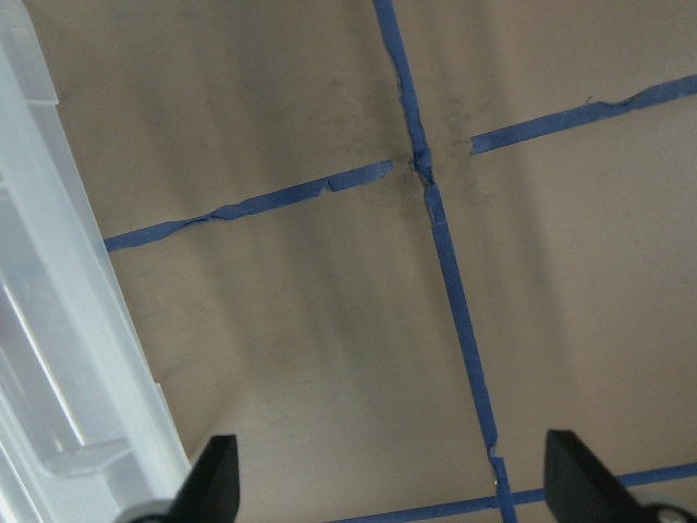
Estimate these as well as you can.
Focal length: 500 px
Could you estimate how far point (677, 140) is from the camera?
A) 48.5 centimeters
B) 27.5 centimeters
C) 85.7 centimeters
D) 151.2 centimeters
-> B)
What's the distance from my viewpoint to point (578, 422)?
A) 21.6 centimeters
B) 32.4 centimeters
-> B)
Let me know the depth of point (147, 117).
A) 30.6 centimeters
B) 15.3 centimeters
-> A)
